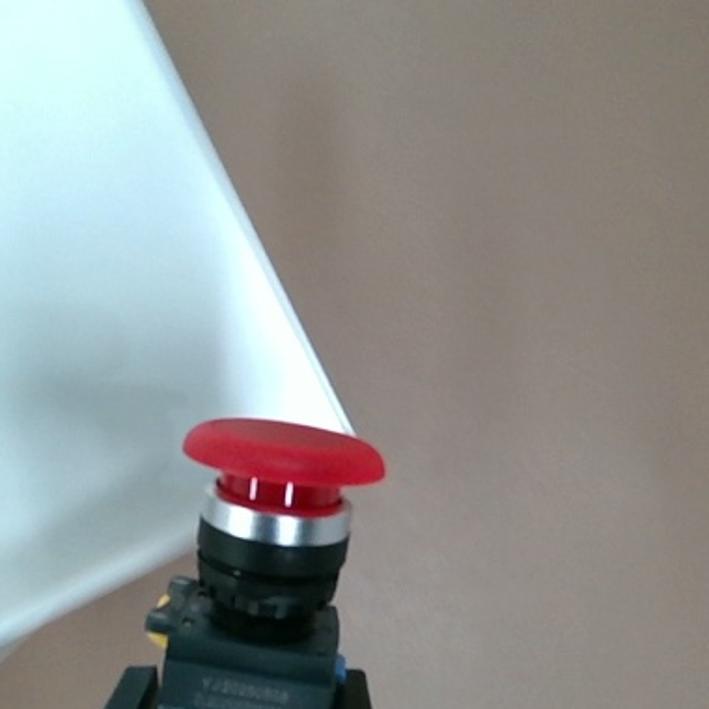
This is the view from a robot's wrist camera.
Longest side of the red cap — how long?
=> 36 millimeters
camera to the red cap distance pls
=> 130 millimeters
